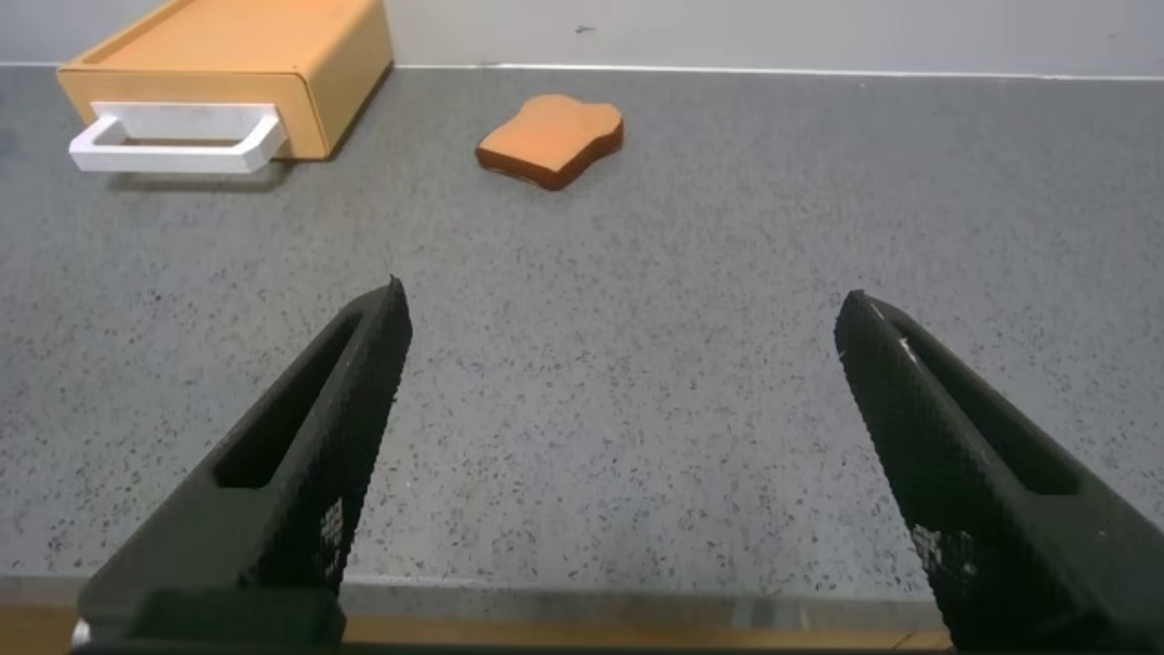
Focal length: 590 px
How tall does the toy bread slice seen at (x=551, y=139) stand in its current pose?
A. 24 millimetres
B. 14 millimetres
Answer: A
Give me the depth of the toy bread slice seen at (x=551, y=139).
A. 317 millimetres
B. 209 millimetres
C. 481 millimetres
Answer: C
